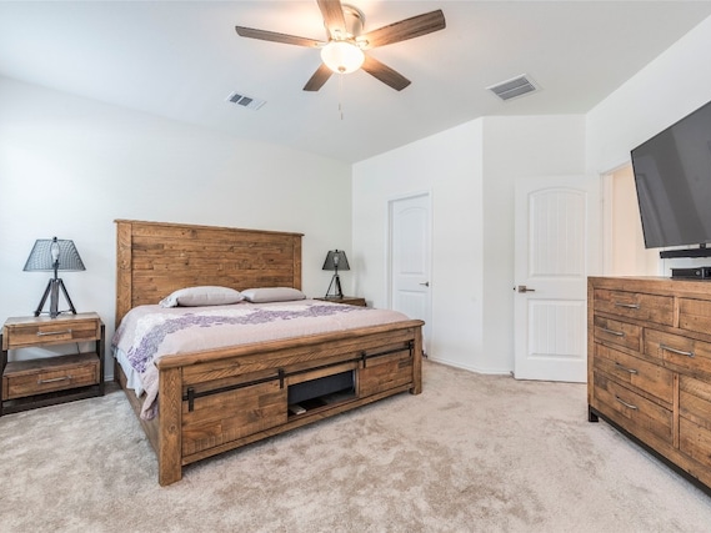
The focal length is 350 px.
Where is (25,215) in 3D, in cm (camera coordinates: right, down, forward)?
(-280, -44, 304)

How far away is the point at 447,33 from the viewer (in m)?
2.27

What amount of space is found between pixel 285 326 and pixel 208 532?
3.66 ft

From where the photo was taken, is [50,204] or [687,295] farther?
[50,204]

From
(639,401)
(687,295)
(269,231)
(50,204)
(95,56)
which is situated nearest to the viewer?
(687,295)

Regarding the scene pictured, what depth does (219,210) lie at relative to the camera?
4.05m

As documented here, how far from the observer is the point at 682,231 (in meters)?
2.02

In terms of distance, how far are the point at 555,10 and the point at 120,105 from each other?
3756 mm

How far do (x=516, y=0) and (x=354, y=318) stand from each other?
7.45 feet

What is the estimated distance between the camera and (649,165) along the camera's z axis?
7.19 ft

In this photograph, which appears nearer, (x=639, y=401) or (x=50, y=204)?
(x=639, y=401)

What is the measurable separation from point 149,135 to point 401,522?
398 centimetres

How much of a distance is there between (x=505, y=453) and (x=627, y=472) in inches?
23.9

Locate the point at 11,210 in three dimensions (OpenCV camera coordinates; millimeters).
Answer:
(-2870, -471, 2995)

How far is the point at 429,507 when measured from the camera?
158 cm

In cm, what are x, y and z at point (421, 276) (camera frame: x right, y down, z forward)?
(85, 13, 438)

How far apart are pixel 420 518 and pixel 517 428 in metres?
1.14

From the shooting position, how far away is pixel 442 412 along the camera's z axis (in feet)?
8.49

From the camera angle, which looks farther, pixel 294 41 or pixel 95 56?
pixel 95 56

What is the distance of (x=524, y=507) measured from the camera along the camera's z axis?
156 centimetres

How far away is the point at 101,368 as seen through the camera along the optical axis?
2932mm

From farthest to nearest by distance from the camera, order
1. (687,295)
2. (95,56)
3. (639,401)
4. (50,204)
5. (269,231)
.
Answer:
(269,231), (50,204), (95,56), (639,401), (687,295)

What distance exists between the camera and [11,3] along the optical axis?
2126 millimetres
